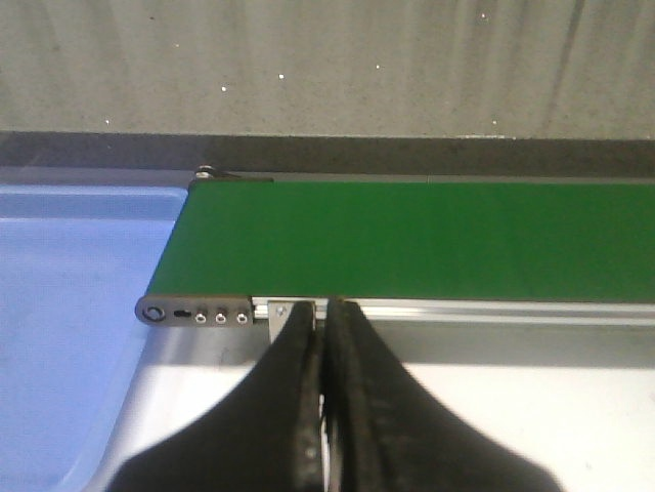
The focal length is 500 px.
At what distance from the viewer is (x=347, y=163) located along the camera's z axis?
51.0 centimetres

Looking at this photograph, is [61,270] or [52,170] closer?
[61,270]

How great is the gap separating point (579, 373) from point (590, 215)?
0.13 m

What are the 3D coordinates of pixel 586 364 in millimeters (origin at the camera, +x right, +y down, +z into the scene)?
(200, 109, 392)

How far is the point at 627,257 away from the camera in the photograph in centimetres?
38.4

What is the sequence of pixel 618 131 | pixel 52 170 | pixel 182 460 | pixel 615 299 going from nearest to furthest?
pixel 182 460 < pixel 615 299 < pixel 618 131 < pixel 52 170

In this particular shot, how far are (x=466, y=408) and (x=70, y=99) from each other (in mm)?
509

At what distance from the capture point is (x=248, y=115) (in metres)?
0.53

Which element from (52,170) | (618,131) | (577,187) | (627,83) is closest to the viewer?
(577,187)

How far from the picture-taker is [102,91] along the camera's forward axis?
0.58 metres

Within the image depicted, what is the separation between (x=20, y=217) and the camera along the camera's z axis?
538mm

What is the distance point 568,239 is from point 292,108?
303 mm

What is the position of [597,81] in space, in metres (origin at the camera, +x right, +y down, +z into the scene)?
(0.318, -0.168, 0.600)

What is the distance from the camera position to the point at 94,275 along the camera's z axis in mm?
468

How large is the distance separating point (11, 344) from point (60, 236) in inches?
5.51

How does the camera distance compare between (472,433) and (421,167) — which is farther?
(421,167)

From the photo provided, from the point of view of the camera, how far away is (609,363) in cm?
39.2

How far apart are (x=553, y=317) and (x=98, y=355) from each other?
1.123 feet

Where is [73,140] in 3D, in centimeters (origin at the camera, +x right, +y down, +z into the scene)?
(-25.3, -8.1, 50.2)

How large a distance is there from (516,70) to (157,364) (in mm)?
533

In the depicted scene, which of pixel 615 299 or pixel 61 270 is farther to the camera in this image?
pixel 61 270

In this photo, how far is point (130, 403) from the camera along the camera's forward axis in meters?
0.36

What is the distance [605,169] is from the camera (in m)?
0.50
